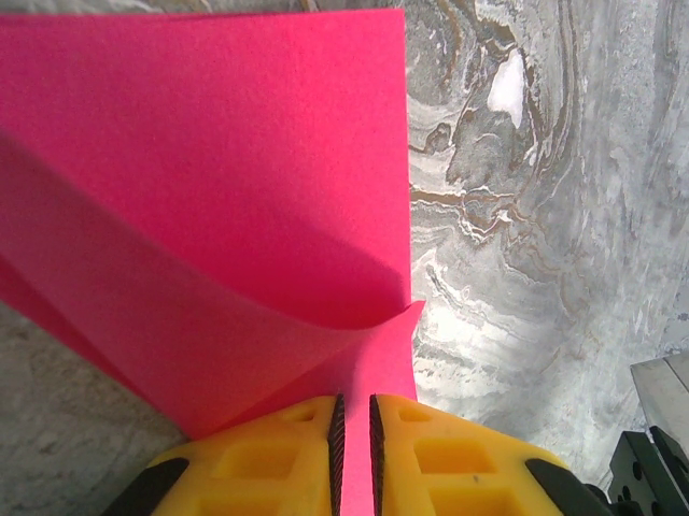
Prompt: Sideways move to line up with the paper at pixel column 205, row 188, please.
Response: 22mm left, approximately.

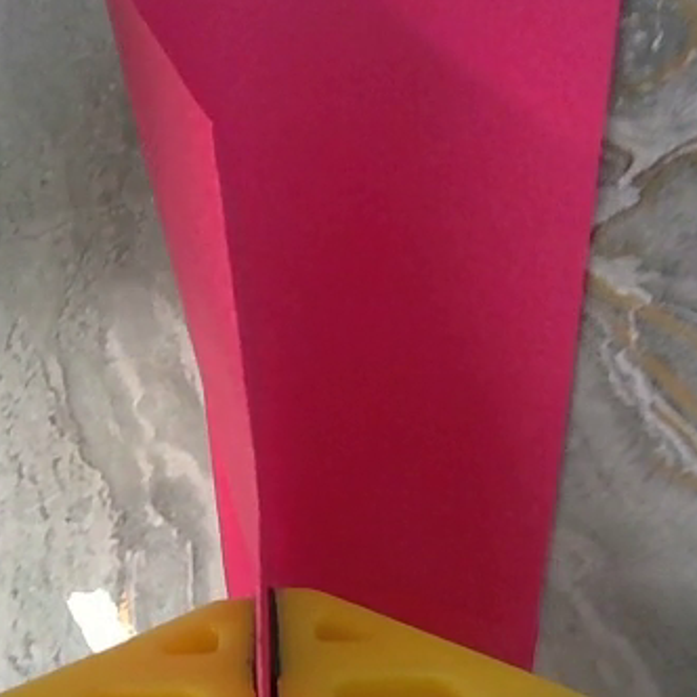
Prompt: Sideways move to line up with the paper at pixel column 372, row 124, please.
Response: 16mm right, approximately.

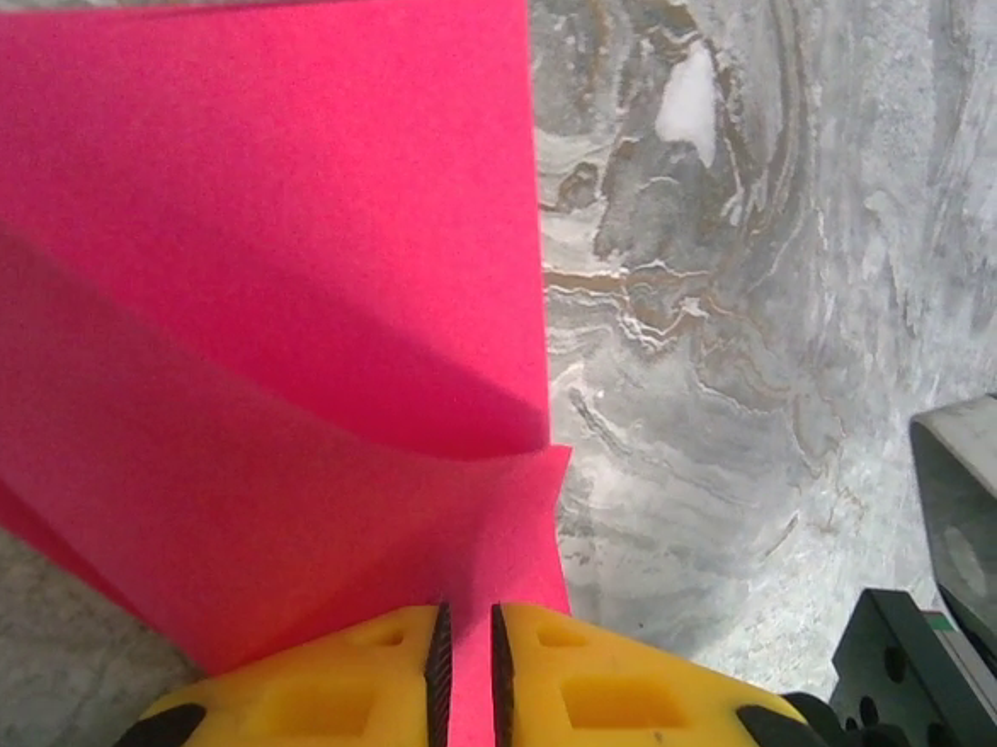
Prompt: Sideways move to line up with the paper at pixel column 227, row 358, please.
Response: 23mm left, approximately.

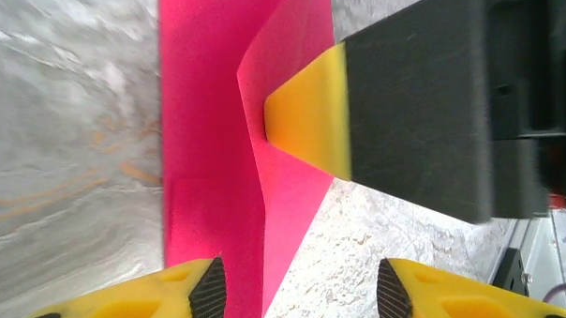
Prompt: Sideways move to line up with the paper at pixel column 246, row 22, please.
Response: 23mm left, approximately.

